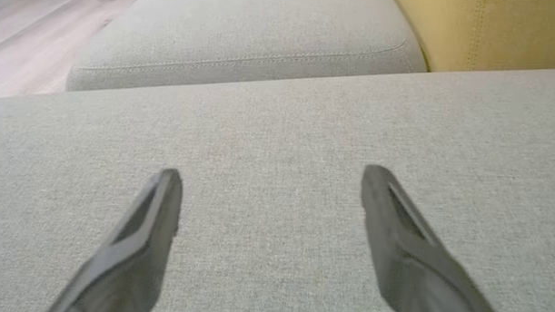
more distant of the surface at [278, 195] / the surface at [109, 103] = The surface at [109, 103].
nearest to cam (the surface at [225, 243]|the surface at [341, 129]) = The surface at [225, 243].
camera-to-surface at [545, 113] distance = 36 centimeters.
measured depth of the surface at [351, 84] = 44 centimeters.
depth to the surface at [54, 71] = 161 centimeters.
